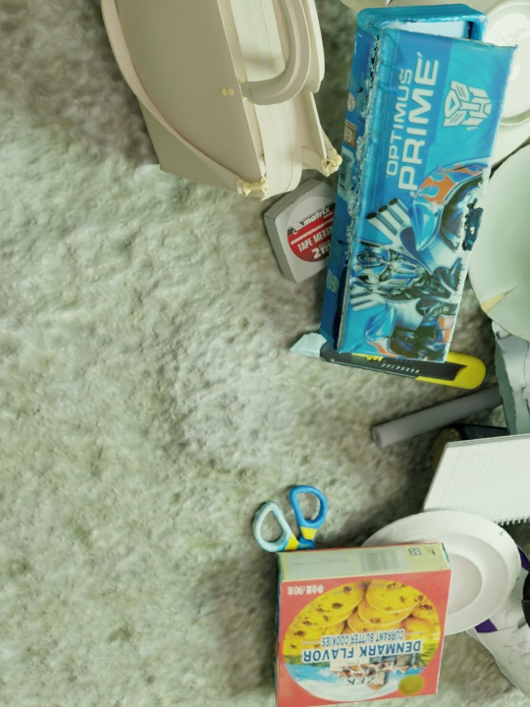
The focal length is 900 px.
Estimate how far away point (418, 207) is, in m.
0.573
